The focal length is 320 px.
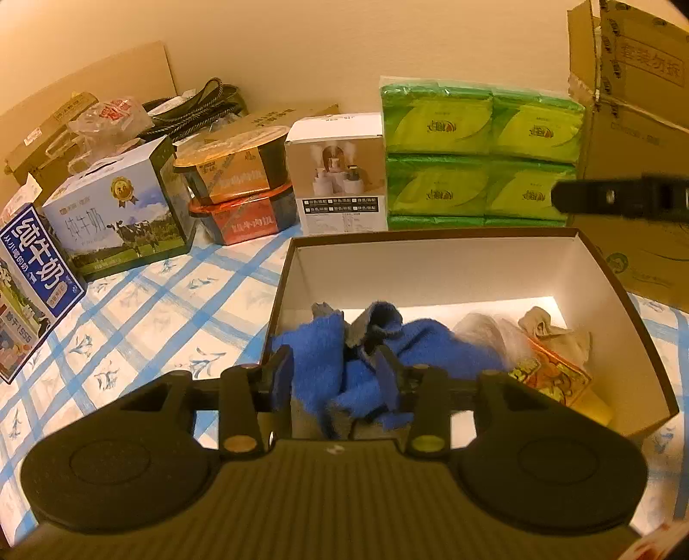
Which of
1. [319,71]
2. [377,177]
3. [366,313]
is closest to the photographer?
[366,313]

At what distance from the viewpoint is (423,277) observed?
0.360 m

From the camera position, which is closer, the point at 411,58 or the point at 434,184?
the point at 434,184

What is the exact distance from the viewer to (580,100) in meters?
0.294

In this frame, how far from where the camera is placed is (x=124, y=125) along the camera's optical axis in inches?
30.33

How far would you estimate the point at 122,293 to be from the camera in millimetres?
497

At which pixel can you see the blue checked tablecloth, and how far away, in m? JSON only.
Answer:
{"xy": [151, 323], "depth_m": 0.432}

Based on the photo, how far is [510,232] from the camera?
1.031ft

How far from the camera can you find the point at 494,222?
390mm

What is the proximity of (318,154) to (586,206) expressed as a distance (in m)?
0.343

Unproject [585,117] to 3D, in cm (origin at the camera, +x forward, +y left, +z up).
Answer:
(27.1, -30.9, 19.1)

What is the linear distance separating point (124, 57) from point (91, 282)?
3.772 feet

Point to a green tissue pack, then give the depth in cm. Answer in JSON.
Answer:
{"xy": [478, 151], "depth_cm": 34.0}

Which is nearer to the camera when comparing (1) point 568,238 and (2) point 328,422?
(2) point 328,422

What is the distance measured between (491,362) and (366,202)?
10.77 inches

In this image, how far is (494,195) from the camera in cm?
36.8

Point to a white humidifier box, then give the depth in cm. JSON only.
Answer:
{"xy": [340, 172], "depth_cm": 42.1}

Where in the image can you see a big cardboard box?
(637,129)

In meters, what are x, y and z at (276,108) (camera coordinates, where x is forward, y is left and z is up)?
(1.013, 0.204, 0.577)

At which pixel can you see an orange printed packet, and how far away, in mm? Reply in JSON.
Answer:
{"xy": [556, 379], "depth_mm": 246}

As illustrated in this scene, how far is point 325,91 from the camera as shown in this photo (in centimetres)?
97.6

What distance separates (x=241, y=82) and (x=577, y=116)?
1196mm

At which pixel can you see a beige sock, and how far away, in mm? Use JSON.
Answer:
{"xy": [556, 334], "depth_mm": 295}
